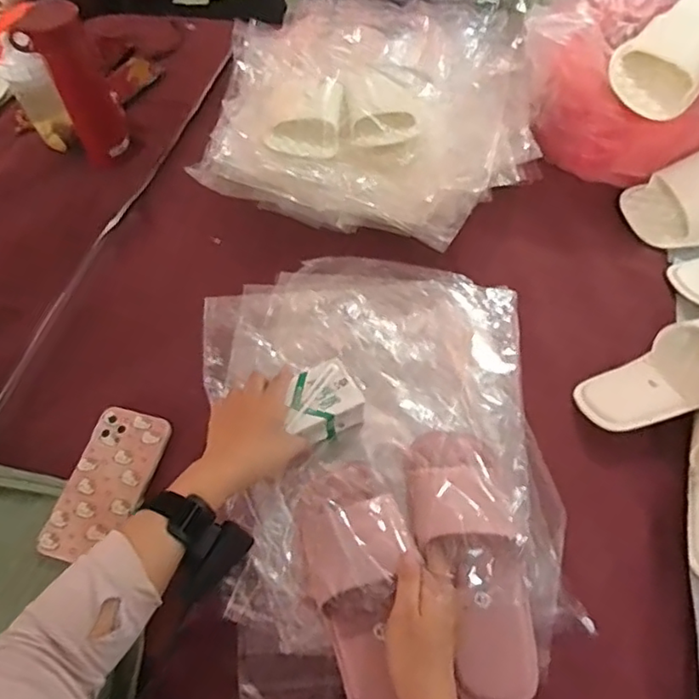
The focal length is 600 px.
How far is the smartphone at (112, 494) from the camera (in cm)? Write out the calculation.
Opposite edges: (143, 413), (66, 562)
Physical size parallel to the image plane ≈ 17.3 cm
Apparent size = √((143 − 66)² + (562 − 413)²) = 168 px
Depth = focal length × physical size ÷ apparent size = 600 × 17.3 ÷ 168 = 61.8 cm
